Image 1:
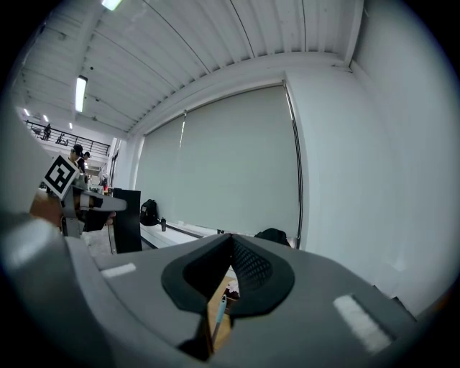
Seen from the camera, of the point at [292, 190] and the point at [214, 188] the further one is the point at [214, 188].
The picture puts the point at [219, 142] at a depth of 138.9 cm.
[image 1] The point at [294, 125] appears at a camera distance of 104.0 cm.
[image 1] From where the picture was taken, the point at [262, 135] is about 117.9 cm away.
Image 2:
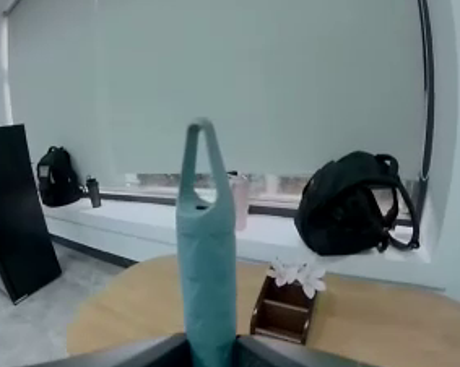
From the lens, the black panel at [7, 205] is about 114.1 cm away.
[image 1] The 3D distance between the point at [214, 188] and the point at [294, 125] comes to 120.8 cm.
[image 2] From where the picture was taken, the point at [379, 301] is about 49.6 cm away.
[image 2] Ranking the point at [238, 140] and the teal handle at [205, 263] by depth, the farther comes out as the point at [238, 140].
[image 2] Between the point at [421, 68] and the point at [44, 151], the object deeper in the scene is the point at [44, 151].
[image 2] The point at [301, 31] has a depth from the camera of 95.1 cm.
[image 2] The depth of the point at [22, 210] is 123.6 cm.
